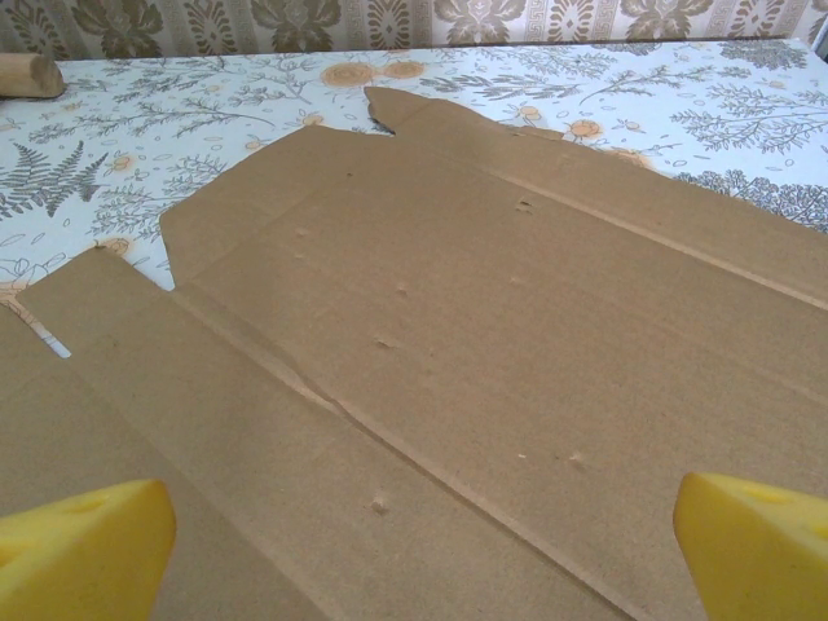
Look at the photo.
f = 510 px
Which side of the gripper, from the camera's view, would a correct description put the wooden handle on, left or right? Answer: left
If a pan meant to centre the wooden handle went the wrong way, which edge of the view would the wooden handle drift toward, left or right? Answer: left
